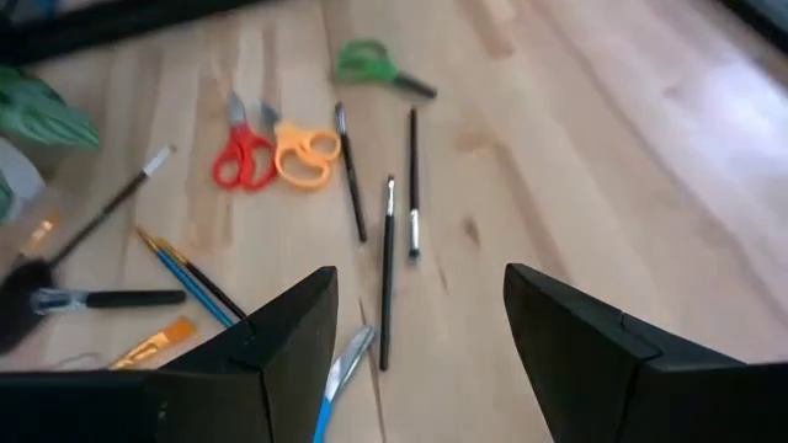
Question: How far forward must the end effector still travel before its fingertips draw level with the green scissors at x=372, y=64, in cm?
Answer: 31.3 cm.

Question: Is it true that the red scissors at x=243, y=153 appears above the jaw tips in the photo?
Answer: Yes.

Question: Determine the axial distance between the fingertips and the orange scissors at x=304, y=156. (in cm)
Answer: 23.6 cm.

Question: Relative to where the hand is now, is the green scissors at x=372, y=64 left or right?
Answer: Left.

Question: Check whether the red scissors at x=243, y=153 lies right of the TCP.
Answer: No.

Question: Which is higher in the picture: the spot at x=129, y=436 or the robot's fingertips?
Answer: The robot's fingertips.

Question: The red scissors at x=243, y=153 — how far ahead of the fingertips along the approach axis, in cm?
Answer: 24.6 cm.

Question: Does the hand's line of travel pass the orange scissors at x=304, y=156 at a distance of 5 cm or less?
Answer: No.

